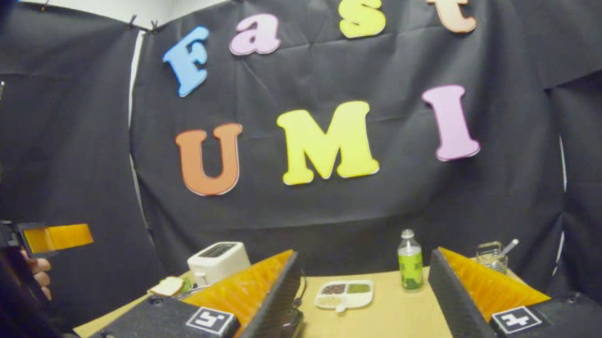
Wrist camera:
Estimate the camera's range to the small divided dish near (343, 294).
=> about 66 centimetres
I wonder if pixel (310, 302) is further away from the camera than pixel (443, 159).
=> no
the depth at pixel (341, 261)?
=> about 94 centimetres
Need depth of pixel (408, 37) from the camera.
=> about 85 centimetres
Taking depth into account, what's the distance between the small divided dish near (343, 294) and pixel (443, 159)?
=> about 61 centimetres
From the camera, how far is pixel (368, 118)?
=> about 90 centimetres
